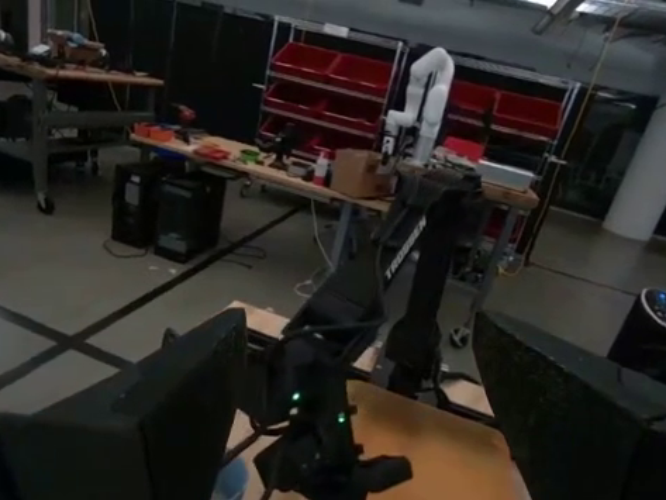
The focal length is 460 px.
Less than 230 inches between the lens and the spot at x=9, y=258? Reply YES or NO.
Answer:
YES
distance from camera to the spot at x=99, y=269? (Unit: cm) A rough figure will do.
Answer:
about 285 centimetres
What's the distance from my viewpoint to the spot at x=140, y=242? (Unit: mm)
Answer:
about 3252 millimetres
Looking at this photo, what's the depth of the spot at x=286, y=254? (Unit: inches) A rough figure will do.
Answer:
about 148 inches
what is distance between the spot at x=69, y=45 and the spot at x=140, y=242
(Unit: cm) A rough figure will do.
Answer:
about 188 centimetres
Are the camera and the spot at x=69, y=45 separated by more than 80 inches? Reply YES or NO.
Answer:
YES
